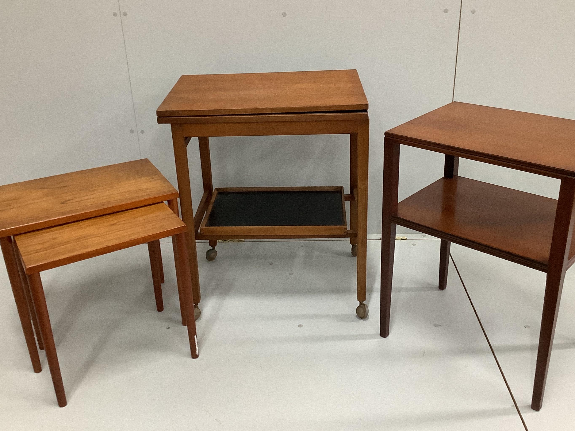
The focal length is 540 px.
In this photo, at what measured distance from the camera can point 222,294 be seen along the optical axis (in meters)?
2.10

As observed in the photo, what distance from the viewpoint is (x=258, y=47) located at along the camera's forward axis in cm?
215

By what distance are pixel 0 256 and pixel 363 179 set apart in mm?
1691

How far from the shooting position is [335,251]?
2.36 meters

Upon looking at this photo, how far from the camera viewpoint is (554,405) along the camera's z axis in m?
1.53

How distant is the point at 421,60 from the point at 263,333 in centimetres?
123

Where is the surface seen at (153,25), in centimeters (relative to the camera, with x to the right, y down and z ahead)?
(-52, -75, 212)

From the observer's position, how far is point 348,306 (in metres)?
1.99

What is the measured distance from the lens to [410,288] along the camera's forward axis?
210cm

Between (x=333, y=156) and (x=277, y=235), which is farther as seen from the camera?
(x=333, y=156)

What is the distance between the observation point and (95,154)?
2365 mm

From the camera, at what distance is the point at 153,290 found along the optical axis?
2.15 metres

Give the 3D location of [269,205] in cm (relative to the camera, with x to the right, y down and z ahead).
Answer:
(-7, -4, 215)

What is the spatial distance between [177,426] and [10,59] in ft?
5.26

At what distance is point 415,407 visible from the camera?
1.55m

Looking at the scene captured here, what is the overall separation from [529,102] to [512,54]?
215 millimetres

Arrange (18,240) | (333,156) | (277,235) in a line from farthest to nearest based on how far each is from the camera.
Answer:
(333,156) > (277,235) > (18,240)

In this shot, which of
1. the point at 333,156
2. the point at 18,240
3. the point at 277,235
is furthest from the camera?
the point at 333,156

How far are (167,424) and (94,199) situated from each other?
687mm

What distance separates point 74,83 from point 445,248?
1618 millimetres

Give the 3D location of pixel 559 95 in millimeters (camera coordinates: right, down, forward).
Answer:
(1105, -487, 2171)

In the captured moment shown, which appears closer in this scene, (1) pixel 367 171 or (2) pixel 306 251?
(1) pixel 367 171

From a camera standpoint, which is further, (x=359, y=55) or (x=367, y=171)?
(x=359, y=55)
